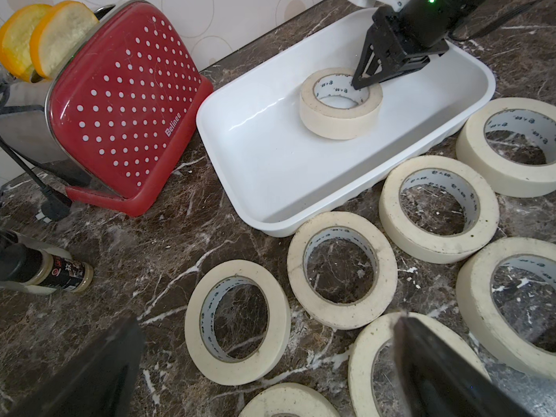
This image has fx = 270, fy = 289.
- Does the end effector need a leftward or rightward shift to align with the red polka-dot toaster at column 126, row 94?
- Pretty sure it's left.
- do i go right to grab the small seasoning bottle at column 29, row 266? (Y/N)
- N.
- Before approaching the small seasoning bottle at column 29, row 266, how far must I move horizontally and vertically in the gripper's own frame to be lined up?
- You'd move 28.0 cm to the left and 13.8 cm down.
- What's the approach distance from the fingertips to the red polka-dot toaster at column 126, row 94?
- Still 29.4 cm.
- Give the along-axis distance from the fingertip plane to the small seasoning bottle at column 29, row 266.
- Approx. 17.3 cm.
